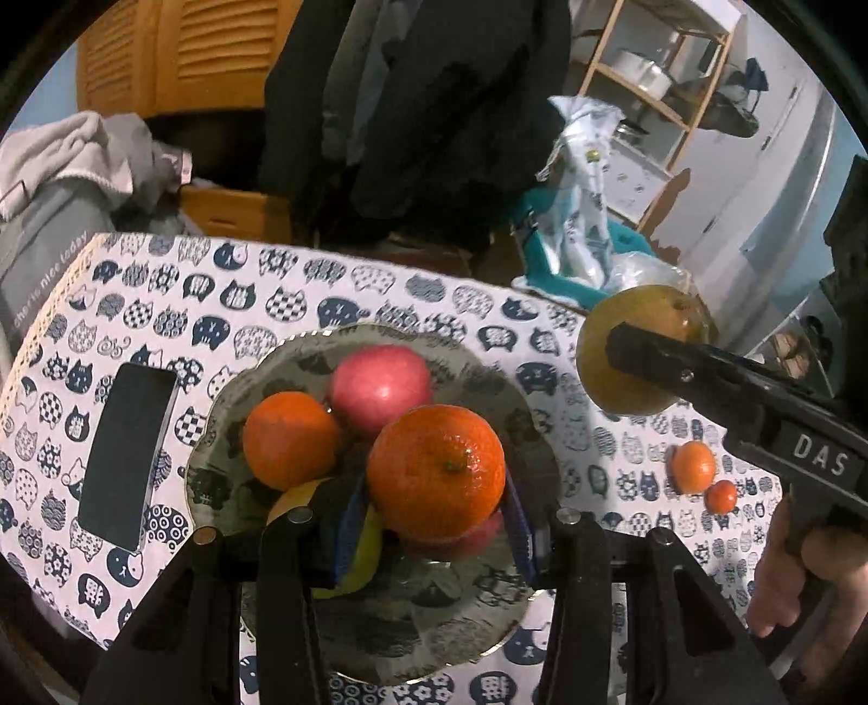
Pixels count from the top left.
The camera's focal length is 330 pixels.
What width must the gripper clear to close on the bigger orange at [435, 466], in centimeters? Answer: 4.2 centimeters
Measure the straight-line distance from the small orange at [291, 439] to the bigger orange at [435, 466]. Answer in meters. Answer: 0.129 meters
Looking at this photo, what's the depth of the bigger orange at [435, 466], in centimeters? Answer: 9.0 centimeters
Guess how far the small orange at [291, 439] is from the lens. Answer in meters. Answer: 0.185 meters
